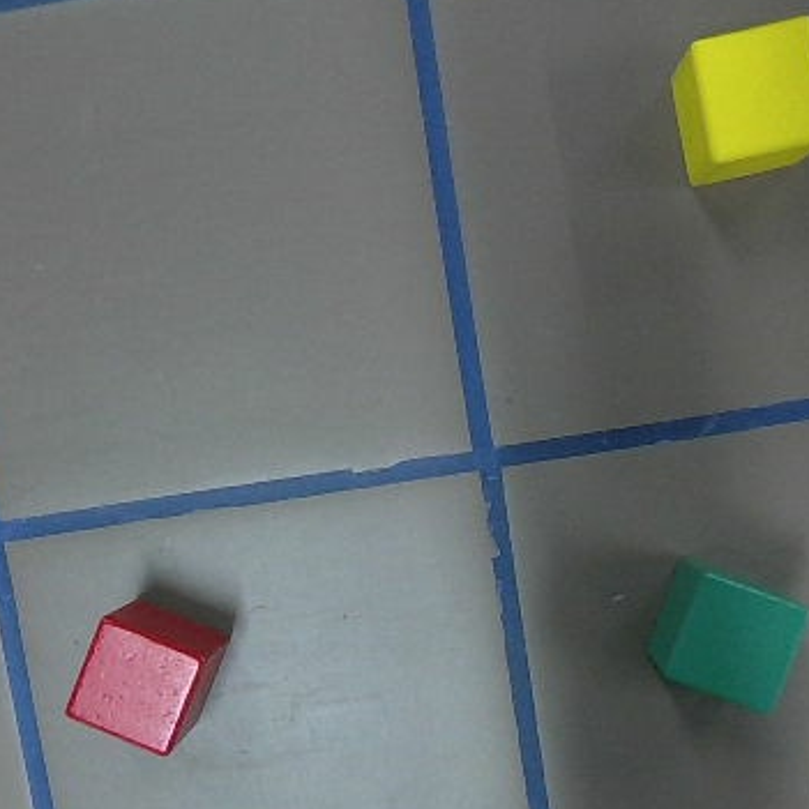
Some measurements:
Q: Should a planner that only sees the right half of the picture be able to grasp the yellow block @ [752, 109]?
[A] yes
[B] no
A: A
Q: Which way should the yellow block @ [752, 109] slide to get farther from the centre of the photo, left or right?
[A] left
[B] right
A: B
